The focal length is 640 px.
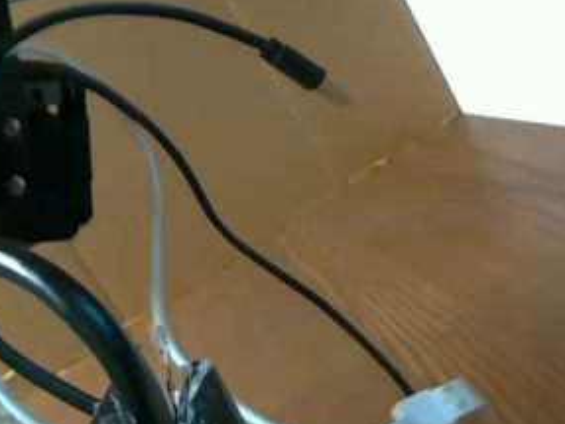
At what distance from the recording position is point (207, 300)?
0.907 m

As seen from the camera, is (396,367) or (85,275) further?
(85,275)

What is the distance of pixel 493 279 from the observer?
2.128ft

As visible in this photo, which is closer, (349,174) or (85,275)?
(85,275)

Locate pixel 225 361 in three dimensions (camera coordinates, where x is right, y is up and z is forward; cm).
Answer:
(-6.8, -17.2, 74.5)

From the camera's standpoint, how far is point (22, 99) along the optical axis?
8.50 inches

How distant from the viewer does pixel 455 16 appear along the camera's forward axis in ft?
2.965

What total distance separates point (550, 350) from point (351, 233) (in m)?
0.357

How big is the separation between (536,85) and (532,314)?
1.198ft

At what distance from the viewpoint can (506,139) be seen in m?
0.890

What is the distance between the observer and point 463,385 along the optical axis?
546mm

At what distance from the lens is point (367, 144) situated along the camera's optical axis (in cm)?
100.4

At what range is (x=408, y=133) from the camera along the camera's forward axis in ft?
3.347

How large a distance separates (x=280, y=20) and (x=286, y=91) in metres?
0.102

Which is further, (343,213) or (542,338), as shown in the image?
(343,213)

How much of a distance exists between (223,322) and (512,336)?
37.2cm

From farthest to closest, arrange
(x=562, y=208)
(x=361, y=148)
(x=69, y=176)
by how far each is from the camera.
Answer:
1. (x=361, y=148)
2. (x=562, y=208)
3. (x=69, y=176)

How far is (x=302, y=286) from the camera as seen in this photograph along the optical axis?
806 mm

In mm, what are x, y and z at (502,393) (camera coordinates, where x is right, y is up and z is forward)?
(161, -135, 524)

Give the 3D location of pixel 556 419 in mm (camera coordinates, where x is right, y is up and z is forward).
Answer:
(181, -140, 482)

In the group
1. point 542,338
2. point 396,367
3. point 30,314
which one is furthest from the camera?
point 30,314

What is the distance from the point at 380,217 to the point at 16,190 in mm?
685

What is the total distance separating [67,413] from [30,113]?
695 millimetres
